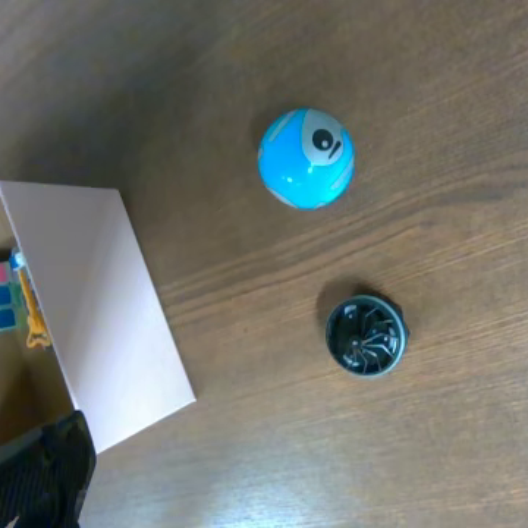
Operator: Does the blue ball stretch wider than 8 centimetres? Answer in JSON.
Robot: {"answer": false}
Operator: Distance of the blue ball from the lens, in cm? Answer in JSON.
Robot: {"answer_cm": 27.2}
